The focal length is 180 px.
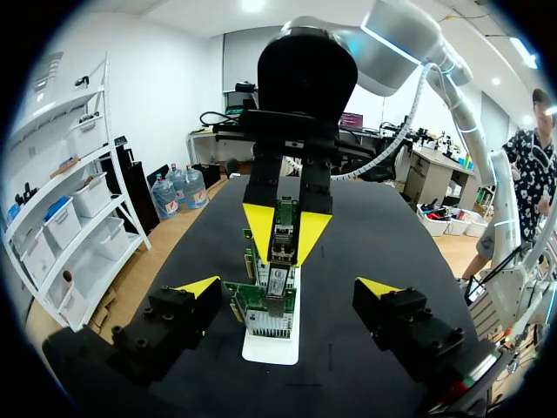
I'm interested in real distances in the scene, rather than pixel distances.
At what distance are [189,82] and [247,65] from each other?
3.422ft

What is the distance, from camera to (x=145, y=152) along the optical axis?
1631 millimetres

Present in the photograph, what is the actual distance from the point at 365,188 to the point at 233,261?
53.7 centimetres

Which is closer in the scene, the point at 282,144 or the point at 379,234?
the point at 282,144

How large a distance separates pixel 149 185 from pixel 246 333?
231.9 cm

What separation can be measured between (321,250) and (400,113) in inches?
121.31

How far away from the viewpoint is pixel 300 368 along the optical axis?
0.615ft

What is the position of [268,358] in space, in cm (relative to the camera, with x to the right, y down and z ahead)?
(-2.6, 20.6, 19.9)

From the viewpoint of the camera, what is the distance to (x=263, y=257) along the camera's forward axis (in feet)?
0.383

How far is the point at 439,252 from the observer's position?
0.356 m

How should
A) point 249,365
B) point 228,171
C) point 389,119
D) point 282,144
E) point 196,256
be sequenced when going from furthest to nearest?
point 389,119 → point 228,171 → point 196,256 → point 249,365 → point 282,144

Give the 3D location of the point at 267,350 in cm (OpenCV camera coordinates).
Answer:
(-2.8, 19.8, 20.9)

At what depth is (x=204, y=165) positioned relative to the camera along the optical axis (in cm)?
247.2

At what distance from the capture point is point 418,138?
5.243 ft

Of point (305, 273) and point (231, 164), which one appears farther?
point (231, 164)

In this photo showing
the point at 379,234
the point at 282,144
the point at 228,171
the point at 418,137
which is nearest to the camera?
the point at 282,144

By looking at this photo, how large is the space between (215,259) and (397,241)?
1.442 feet

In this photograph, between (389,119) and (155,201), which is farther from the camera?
(389,119)

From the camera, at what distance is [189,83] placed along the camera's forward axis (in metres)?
1.971

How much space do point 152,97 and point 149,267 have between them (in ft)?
6.477

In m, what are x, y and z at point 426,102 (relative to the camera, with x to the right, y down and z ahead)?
(2.325, -1.851, 1.966)

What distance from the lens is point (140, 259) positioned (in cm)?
119.4

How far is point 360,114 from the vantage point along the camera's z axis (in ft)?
8.091
